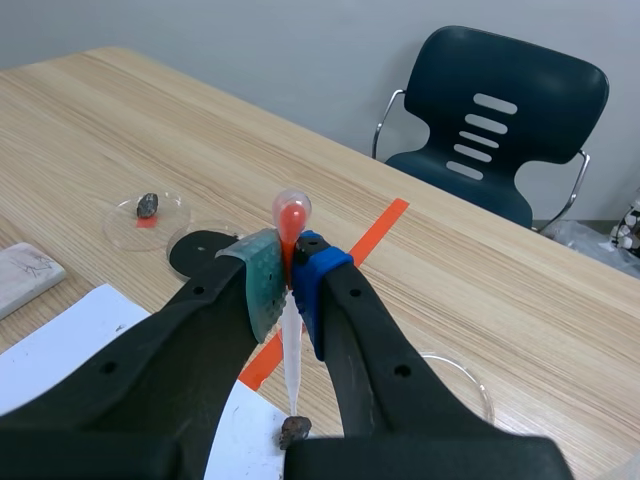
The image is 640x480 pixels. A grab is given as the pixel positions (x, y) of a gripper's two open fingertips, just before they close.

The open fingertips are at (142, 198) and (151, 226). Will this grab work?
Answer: Yes

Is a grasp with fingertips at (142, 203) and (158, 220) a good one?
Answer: Yes

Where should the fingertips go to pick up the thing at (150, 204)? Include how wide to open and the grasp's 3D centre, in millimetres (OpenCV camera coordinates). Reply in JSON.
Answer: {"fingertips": [[124, 221], [174, 203]], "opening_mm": 58, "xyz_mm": [-201, -30, 445]}

